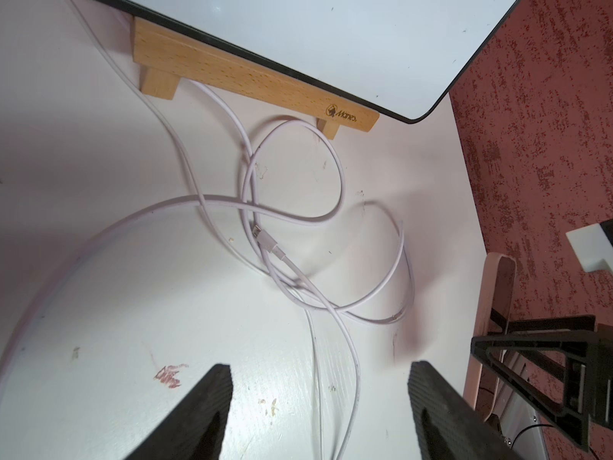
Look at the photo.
farther target (pixel (498, 248), pixel (64, 374)): pixel (498, 248)
pixel (223, 127) depth value: 21 cm
distance pixel (223, 127) to pixel (514, 385): 30 cm
lens-to-pixel (450, 66) distance: 25 cm
pixel (359, 69) observed depth: 21 cm
pixel (514, 385) depth value: 19 cm
spatial distance pixel (359, 69) to pixel (481, 359): 25 cm
